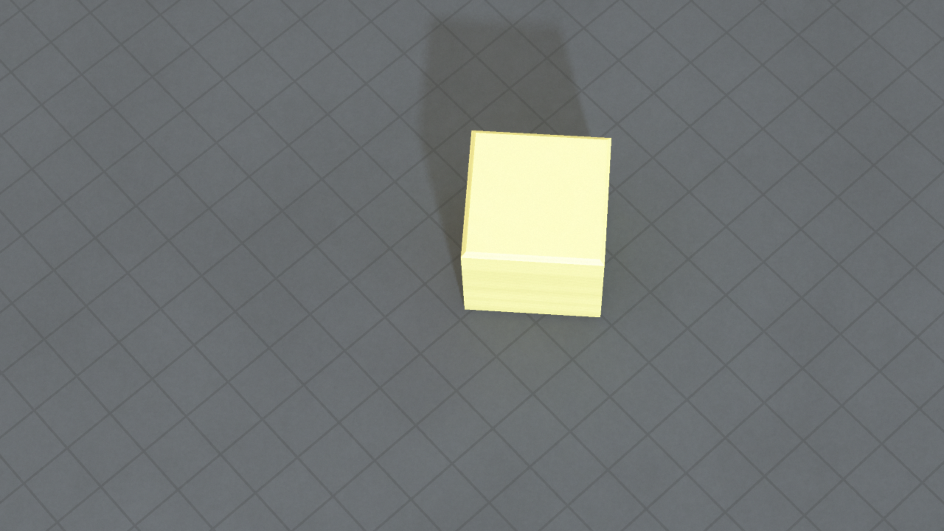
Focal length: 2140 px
**Question:** What's the camera's distance to the cube located at (535, 223)? (Unit: mm) Format: JSON
**Answer:** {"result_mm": 407}

**Question:** In this picture, how far from the camera is the spot at pixel (486, 150)? (Unit: mm) Format: JSON
**Answer:** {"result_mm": 414}

**Question:** Would you say the spot at pixel (347, 202) sits under 900 mm away from the camera? Format: JSON
**Answer:** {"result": true}

**Question:** Please determine how far apart the cube located at (535, 223) and the spot at pixel (558, 298) are. (Unit: mm) Format: JSON
**Answer:** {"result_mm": 20}

